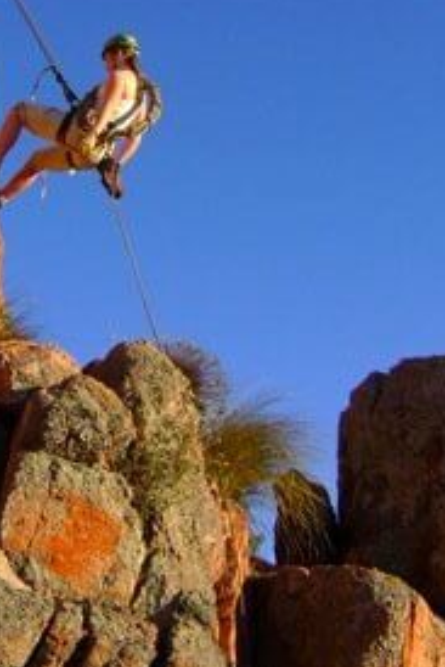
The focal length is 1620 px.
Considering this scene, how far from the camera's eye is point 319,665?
1440cm

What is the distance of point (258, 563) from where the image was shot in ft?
55.2

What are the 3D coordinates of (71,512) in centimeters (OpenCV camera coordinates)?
(-107, 127, 1165)

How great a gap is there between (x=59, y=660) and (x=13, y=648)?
29cm

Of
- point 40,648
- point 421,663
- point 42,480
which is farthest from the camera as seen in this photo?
point 421,663

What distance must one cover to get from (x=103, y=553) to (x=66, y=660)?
2.76 meters

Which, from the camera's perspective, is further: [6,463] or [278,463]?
[278,463]

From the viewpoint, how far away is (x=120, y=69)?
1517cm

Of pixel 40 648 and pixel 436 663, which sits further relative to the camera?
pixel 436 663

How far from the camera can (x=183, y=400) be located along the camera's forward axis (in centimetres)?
1339

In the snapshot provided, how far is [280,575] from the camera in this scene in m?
15.2

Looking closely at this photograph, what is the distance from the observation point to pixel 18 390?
12.8 m

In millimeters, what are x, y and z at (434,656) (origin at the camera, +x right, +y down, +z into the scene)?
(1910, 2912, 15158)

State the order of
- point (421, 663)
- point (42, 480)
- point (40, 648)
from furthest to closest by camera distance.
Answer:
point (421, 663), point (42, 480), point (40, 648)

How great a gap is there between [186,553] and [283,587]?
8.73 feet

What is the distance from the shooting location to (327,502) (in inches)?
694

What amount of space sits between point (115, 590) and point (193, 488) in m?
1.62

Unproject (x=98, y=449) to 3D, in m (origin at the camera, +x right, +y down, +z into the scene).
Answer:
(-0.93, 0.86, 12.17)

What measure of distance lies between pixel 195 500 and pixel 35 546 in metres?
2.08

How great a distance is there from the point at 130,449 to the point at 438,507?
5.28 meters

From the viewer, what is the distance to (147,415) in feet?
42.3

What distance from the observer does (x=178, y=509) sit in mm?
12757

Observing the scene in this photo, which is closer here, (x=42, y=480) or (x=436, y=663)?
(x=42, y=480)
